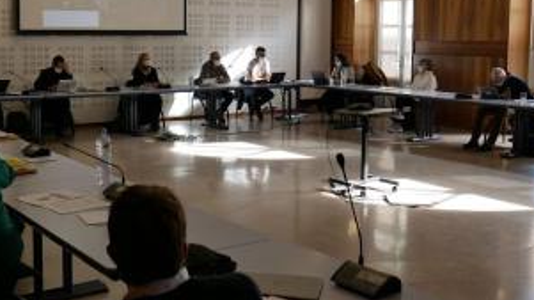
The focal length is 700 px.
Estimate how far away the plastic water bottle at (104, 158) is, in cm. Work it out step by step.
Edge pixels: (102, 127), (105, 188)
Physical size across the view ≈ 31.7 cm
Size in the image = √((105 - 102)² + (188 - 127)²) = 61 px
Depth = focal length × physical size / size in the image = 700 × 31.7 / 61 = 363.8 cm
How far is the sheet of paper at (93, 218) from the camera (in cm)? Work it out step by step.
Edge pixels: (78, 216), (108, 213)
Physical size across the view ≈ 12.3 cm
Size in the image = √((108 - 78)² + (216 - 213)²) = 30 px
Depth = focal length × physical size / size in the image = 700 × 12.3 / 30 = 287.0 cm
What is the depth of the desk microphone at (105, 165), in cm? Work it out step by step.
Edge pixels: (66, 142), (112, 199)
Physical size across the view ≈ 33.4 cm
Size in the image = √((112 - 66)² + (199 - 142)²) = 73 px
Depth = focal length × physical size / size in the image = 700 × 33.4 / 73 = 320.3 cm
